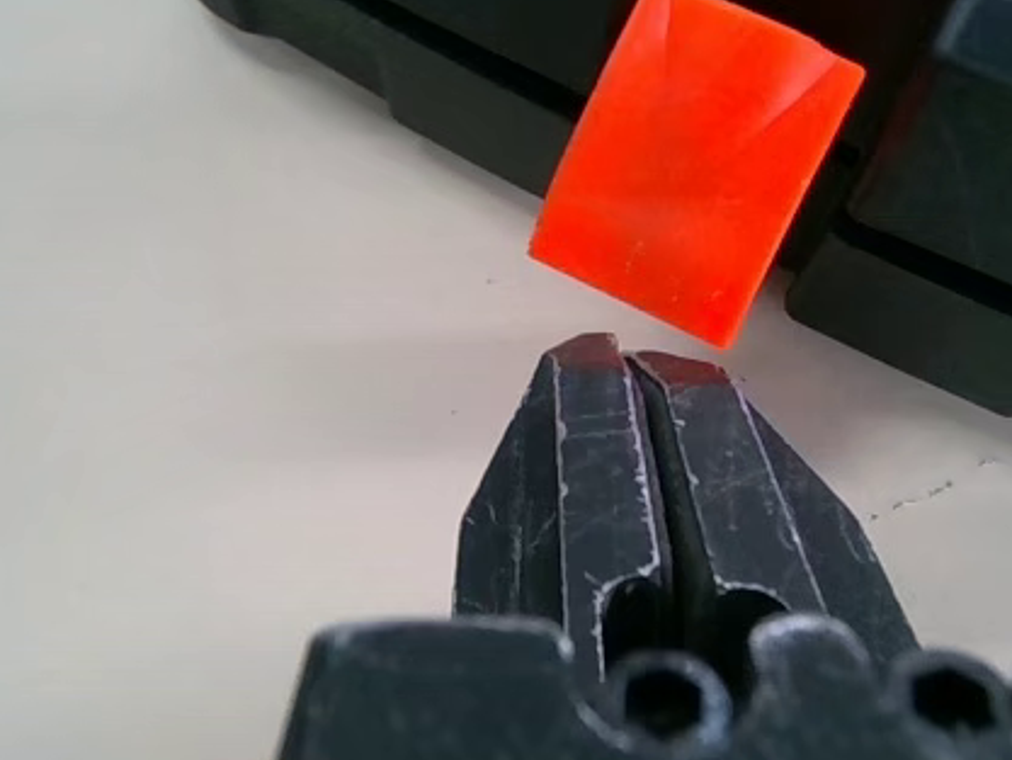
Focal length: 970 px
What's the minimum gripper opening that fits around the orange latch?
Probably around 27 millimeters.
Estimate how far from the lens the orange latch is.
106 millimeters.
